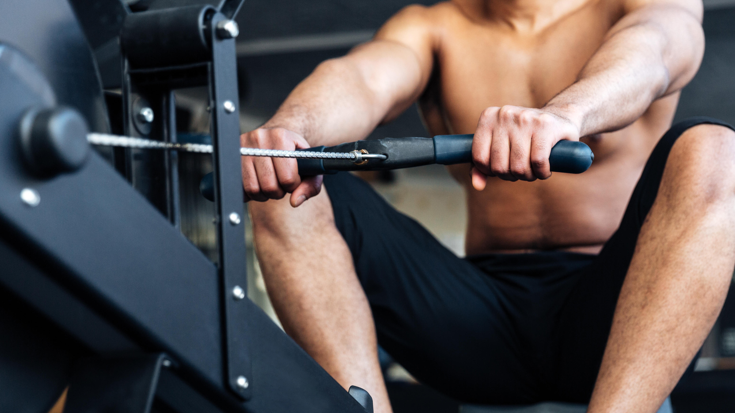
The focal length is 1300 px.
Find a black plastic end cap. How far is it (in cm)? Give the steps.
Location: (53, 140)
Opposite edges: (26, 110), (80, 167)
Span in the image = √((80 - 26)² + (167 - 110)²) = 79 px
Real span ≈ 5.9 cm
Distance from the camera = focal length · real span / span in the image = 1300 · 5.9 / 79 = 97.1 cm
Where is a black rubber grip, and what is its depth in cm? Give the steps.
Location: (419, 156)
Opposite edges: (202, 179), (589, 150)
Span in the image = √((589 - 202)² + (179 - 150)²) = 388 px
Real span ≈ 38.2 cm
Distance from the camera = focal length · real span / span in the image = 1300 · 38.2 / 388 = 128.0 cm
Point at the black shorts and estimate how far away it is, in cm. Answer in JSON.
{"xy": [494, 296], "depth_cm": 184.9}
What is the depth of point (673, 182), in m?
1.541
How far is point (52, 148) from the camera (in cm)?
97.1
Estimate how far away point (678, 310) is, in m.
1.511
